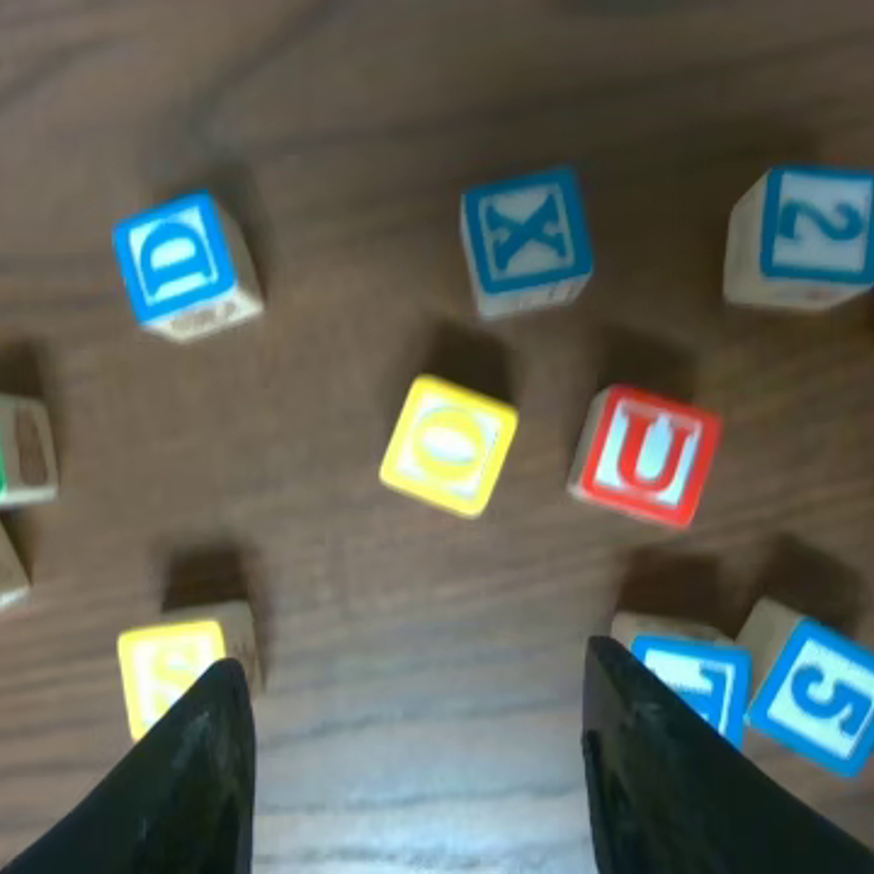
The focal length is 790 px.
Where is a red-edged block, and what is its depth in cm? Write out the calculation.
Location: (649, 438)
Edge pixels: (584, 437), (706, 475)
Apparent size = √((706 − 584)² + (475 − 437)²) = 128 px
Real size ≈ 3.3 cm
Depth = focal length × real size ÷ apparent size = 790 × 3.3 ÷ 128 = 20.4 cm
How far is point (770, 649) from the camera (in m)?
0.206
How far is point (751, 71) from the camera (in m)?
0.239
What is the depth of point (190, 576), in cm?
24.8
